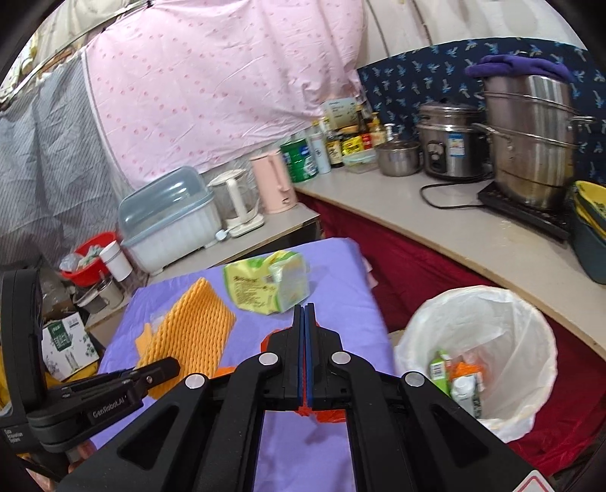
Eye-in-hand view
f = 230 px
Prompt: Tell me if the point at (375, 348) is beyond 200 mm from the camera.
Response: yes

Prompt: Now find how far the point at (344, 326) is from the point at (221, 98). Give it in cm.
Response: 98.5 cm

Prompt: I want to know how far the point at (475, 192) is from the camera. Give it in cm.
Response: 55.3 cm

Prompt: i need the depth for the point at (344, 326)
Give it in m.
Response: 0.380 m

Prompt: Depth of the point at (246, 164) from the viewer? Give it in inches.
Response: 39.3 in

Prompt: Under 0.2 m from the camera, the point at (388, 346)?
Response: no

